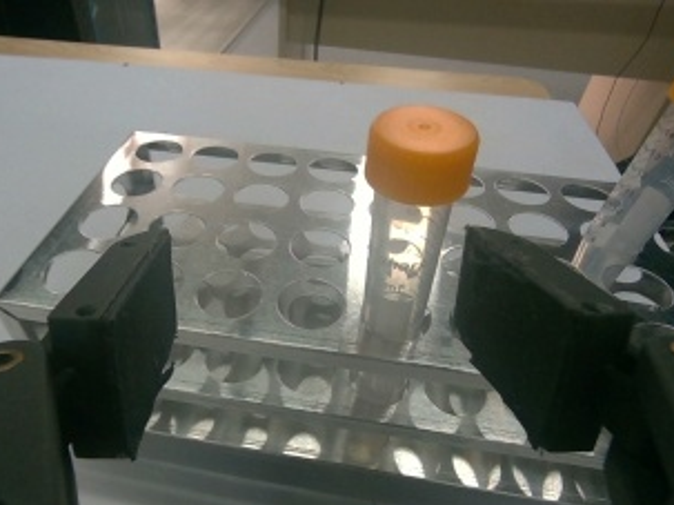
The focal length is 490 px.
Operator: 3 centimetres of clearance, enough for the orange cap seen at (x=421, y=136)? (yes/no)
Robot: Yes.
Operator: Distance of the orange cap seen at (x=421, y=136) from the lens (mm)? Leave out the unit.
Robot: 89
